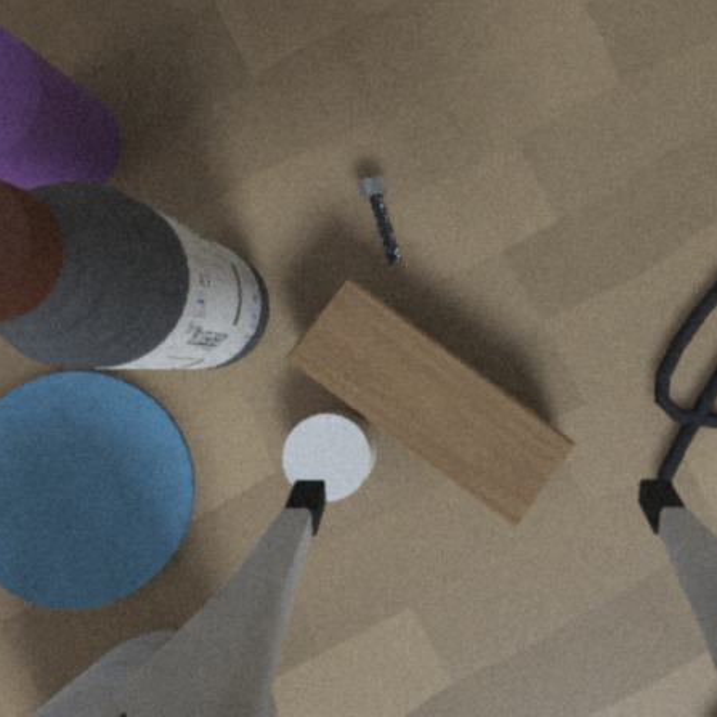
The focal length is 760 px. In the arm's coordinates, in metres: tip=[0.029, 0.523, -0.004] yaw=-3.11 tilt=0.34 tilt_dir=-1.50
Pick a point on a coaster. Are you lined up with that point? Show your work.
Coaster: pixel (76, 490)
Where the gripper would land: (474, 455)
Offset right in the image ≈ -0.155 m
Offset up in the image ≈ -0.017 m
Image right, in the arm's axes = (cos(yaw), sin(yaw)) = (cos(-3.11), sin(-3.11)) = (-1.000, -0.032)
Image up, in the arm's axes = (-sin(yaw), cos(yaw)) = (0.032, -1.000)
Move = offset right × image right + offset up × image up = -0.155 × (-1.000, -0.032) + (-0.017) × (0.032, -1.000) = (0.154, 0.022) m
Goal = tip + move = (0.029, 0.523) + (0.154, 0.022) = (0.183, 0.545) m
Distance to move = √(0.154² + 0.022²) = 0.156 m
Lined up (within 0.02 m)? 0.156 ≥ 0.02, so no
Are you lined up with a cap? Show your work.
Cap: pixel (331, 453)
Where the gripper would land: (474, 455)
Offset right in the image ≈ -0.052 m
Offset up in the image ≈ -0.001 m
Image right, in the arm's axes = (cos(yaw), sin(yaw)) = (cos(-3.11), sin(-3.11)) = (-1.000, -0.032)
Image up, in the arm's axes = (-sin(yaw), cos(yaw)) = (0.032, -1.000)
Move = offset right × image right + offset up × image up = -0.052 × (-1.000, -0.032) + (-0.001) × (0.032, -1.000) = (0.052, 0.003) m
Goal = tip + move = (0.029, 0.523) + (0.052, 0.003) = (0.081, 0.526) m
Distance to move = √(0.052² + 0.003²) = 0.052 m
Lined up (within 0.02 m)? 0.052 ≥ 0.02, so no
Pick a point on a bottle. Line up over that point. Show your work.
Bottle: pixel (95, 278)
Where the gripper would land: (474, 455)
Offset right in the image ≈ -0.089 m
Offset up in the image ≈ 0.051 m
Image right, in the arm's axes = (cos(yaw), sin(yaw)) = (cos(-3.11), sin(-3.11)) = (-1.000, -0.032)
Image up, in the arm's axes = (-sin(yaw), cos(yaw)) = (0.032, -1.000)
Move = offset right × image right + offset up × image up = -0.089 × (-1.000, -0.032) + 0.051 × (0.032, -1.000) = (0.091, -0.048) m
Goal = tip + move = (0.029, 0.523) + (0.091, -0.048) = (0.120, 0.475) m
Distance to move = √(0.091² + (-0.048)²) = 0.103 m
Already lined up (within 0.02 m)? 0.103 ≥ 0.02, so no
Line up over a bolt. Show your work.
Bolt: pixel (382, 218)
Where the gripper would land: (474, 455)
Offset right in the image ≈ -0.035 m
Offset up in the image ≈ 0.089 m
Image right, in the arm's axes = (cos(yaw), sin(yaw)) = (cos(-3.11), sin(-3.11)) = (-1.000, -0.032)
Image up, in the arm's axes = (-sin(yaw), cos(yaw)) = (0.032, -1.000)
Move = offset right × image right + offset up × image up = -0.035 × (-1.000, -0.032) + 0.089 × (0.032, -1.000) = (0.038, -0.088) m
Goal = tip + move = (0.029, 0.523) + (0.038, -0.088) = (0.067, 0.435) m
Distance to move = √(0.038² + (-0.088)²) = 0.096 m
Already lined up (within 0.02 m)? 0.096 ≥ 0.02, so no
